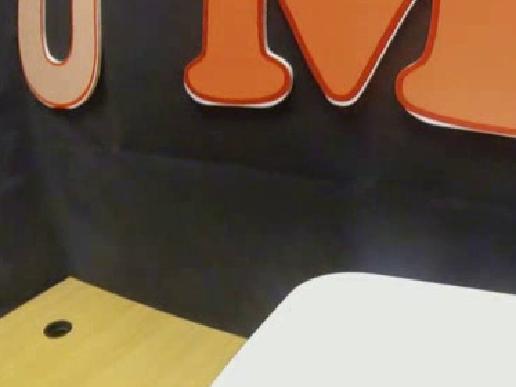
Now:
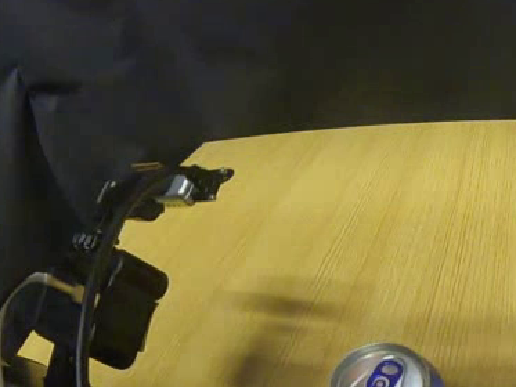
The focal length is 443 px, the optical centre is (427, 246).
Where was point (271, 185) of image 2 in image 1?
[81, 364]
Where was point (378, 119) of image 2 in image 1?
[197, 320]
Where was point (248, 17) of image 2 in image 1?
[95, 187]
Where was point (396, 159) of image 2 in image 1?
[185, 378]
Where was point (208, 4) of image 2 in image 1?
[69, 160]
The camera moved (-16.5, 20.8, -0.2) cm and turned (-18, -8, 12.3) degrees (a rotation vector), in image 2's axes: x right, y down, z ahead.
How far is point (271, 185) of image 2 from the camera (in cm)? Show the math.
In image 1: (81, 364)
Lens distortion: too large to triangulate
Estimated depth ~ 56.3 cm
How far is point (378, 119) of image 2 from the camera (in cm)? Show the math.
In image 1: (197, 320)
Lens distortion: too large to triangulate
Estimated depth ~ 64.1 cm
